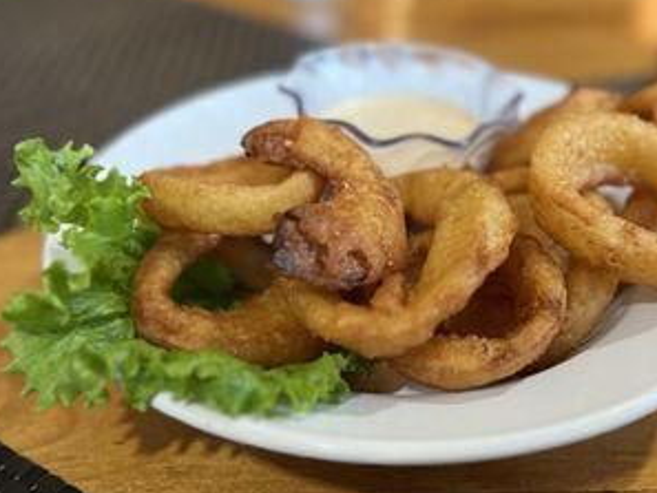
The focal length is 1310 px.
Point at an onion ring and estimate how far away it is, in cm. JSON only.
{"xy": [439, 277], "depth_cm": 41.2}
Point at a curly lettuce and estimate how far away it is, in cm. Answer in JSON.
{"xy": [98, 317], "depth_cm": 43.3}
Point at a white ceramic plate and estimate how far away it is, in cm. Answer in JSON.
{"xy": [496, 414], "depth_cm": 38.7}
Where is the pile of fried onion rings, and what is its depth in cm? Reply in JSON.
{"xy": [445, 239], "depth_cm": 42.8}
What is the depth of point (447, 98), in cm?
60.3
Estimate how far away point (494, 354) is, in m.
0.402
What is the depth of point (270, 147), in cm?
44.8
